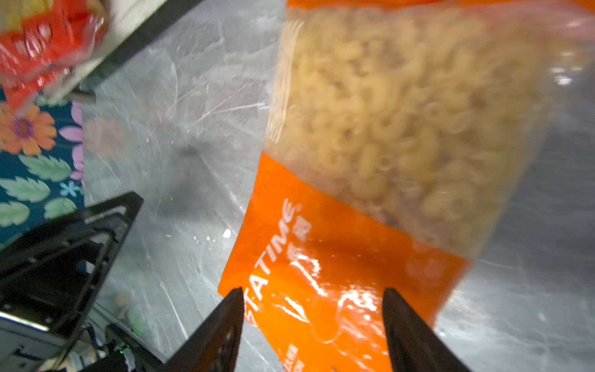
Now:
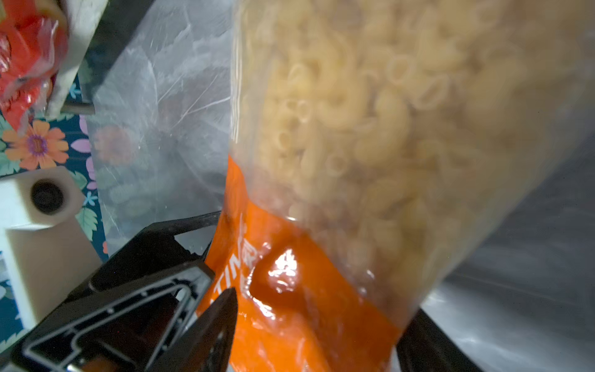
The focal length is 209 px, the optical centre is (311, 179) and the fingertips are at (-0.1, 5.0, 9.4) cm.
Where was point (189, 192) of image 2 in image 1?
[202, 185]
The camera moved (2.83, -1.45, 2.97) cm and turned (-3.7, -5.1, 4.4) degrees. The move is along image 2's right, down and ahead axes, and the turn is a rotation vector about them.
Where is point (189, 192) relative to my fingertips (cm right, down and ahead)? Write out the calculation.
Same point in image 1: (202, 185)
Lens distortion: small
Corrected for the turn = (202, 185) rotated by (3.7, 5.1, -4.4) degrees = (225, 179)
Shift in x = 225 − 189 = 36 px
Pixels from centre = 225 − 311 = -86 px
Depth = (focal length × move right − pixels from centre × move ahead) / shift = (209 × 2.83 − (-86) × 2.97) / 36 = (591.47 − (-255.42)) / 36 = 846.89 / 36 = 23.5 cm
Right of the camera ≈ -13.9 cm
Down from the camera ≈ 1.4 cm
From the fingertips = (right, down, depth) − fingertips = (-13.9, 1.4, 23.5) − (-0.1, 5.0, 9.4) = (-13.8, -3.6, 14.1) cm
Between the fingers? no
